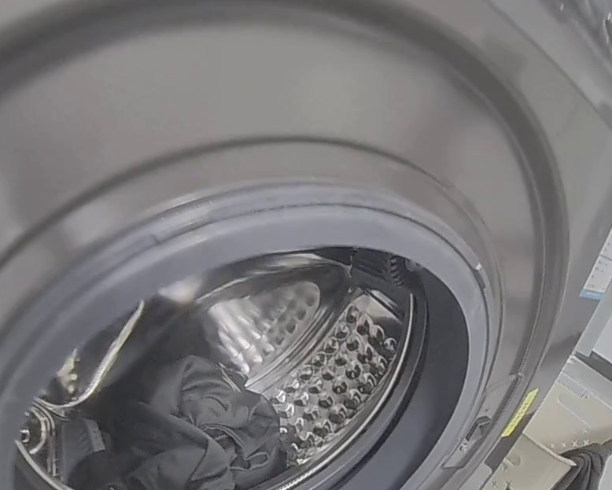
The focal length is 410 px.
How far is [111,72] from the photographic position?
106 mm

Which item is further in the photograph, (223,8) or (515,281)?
(515,281)

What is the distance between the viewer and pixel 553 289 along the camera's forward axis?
265 mm

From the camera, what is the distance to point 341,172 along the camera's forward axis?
0.16 m

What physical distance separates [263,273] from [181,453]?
0.23 meters

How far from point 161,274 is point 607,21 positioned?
0.24 metres

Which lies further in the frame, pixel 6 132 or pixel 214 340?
pixel 214 340

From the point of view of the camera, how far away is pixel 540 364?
30.0 cm

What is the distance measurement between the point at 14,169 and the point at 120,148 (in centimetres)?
3.2

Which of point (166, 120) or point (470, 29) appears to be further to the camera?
point (470, 29)

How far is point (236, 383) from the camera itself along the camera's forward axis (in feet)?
1.76

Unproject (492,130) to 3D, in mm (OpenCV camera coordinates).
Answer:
(88, -55, 183)

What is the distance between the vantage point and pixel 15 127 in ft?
0.32

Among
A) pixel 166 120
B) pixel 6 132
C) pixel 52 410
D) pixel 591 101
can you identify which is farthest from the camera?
pixel 52 410

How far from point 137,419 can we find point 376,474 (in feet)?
0.97

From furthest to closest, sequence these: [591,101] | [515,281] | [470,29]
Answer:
[515,281] > [591,101] > [470,29]

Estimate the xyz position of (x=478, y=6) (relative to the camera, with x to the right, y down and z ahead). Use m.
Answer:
(0.065, -0.092, 0.139)

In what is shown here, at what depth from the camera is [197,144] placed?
0.419ft

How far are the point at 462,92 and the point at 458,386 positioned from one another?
0.20m

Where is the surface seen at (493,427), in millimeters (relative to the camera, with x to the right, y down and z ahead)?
(168, 159, 320)

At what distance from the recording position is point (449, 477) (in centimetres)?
32.3

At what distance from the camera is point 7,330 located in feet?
0.37

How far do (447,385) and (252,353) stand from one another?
0.34 m
